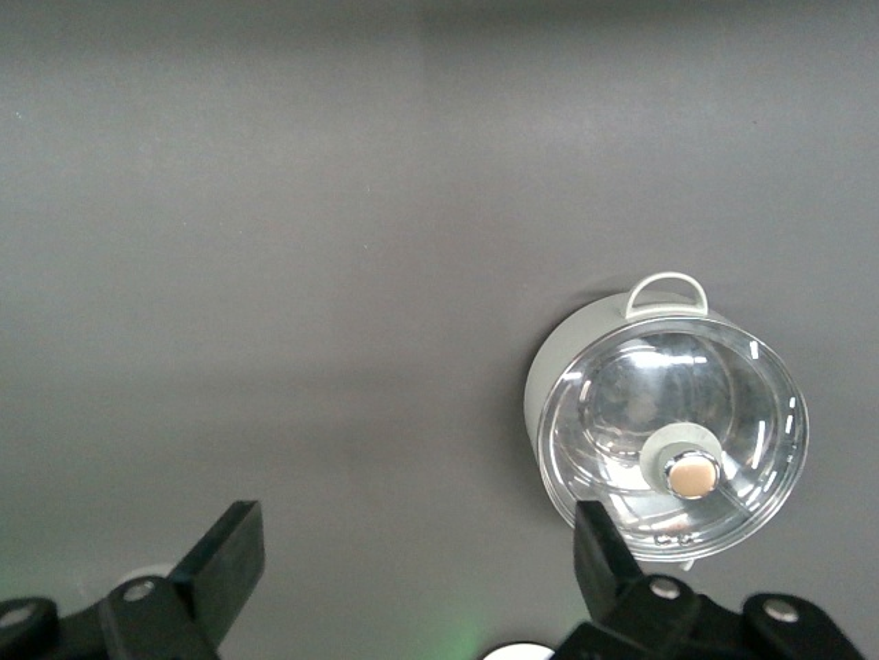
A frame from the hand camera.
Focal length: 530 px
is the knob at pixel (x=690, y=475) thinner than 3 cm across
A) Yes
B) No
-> B
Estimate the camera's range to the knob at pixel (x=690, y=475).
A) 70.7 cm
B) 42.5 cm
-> B
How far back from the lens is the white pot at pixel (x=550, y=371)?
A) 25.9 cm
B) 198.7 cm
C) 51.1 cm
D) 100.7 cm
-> C
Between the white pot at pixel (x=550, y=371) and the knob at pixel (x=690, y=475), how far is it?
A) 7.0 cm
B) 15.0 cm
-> B
